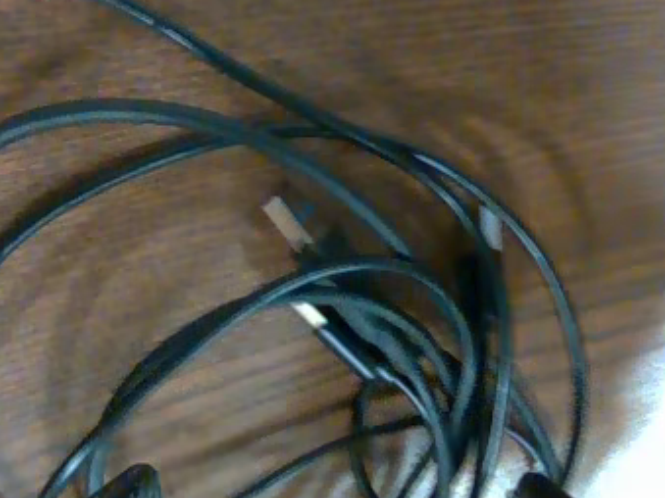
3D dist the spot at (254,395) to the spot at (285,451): 1.9 cm
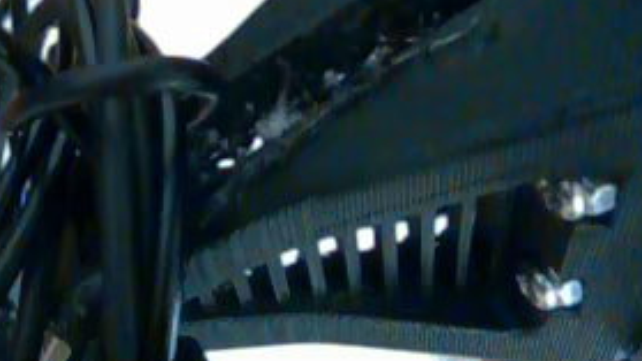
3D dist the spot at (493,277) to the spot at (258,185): 4.0 cm
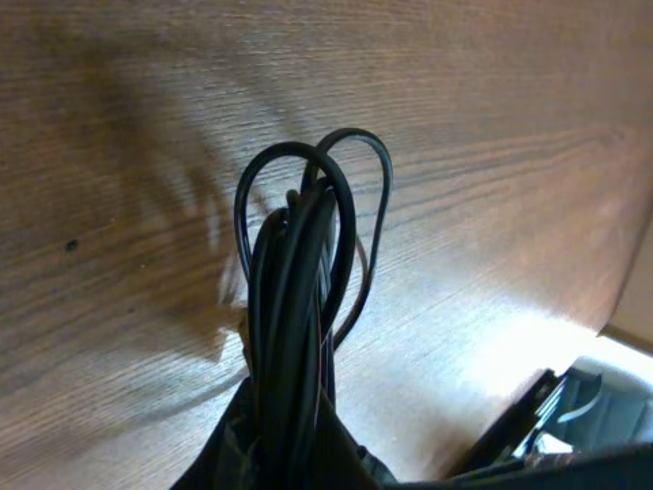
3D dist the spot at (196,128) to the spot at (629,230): 73.5 cm
